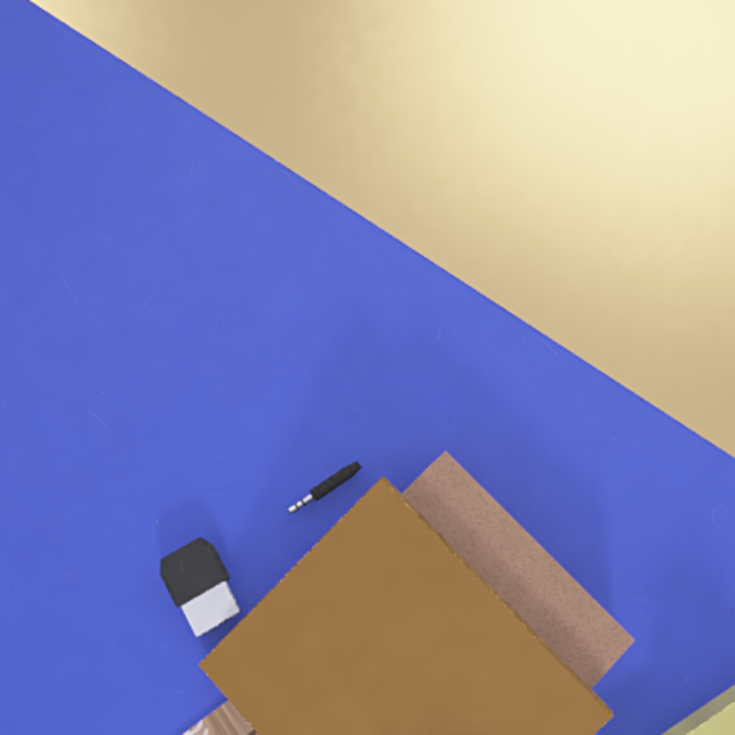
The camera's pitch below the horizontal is 76°.
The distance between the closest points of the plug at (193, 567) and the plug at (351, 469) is 3.9 cm.
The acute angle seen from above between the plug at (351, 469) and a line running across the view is 34°.
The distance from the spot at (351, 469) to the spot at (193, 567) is 8.8 cm.
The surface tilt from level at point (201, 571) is 0°.
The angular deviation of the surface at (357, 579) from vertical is 73°.
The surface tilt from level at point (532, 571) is 0°.
